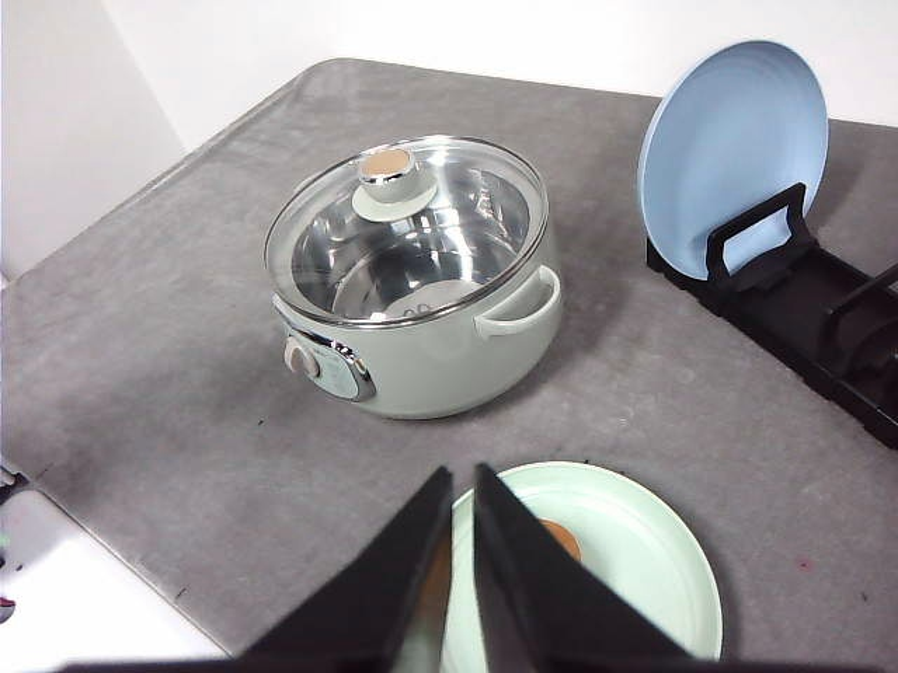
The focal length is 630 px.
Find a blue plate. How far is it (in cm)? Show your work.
Position in the image: (737, 133)
Edges: (641, 210), (821, 93)
Size in the image = √((821 - 641)² + (210 - 93)²) = 215 px
Physical size ≈ 19.2 cm
Distance = focal length · physical size / size in the image = 630 · 19.2 / 215 = 56.3 cm
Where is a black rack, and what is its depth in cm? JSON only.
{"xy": [793, 276], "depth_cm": 57.4}
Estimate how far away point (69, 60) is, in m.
1.349
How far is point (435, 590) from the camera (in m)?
0.090
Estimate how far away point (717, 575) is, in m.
0.426
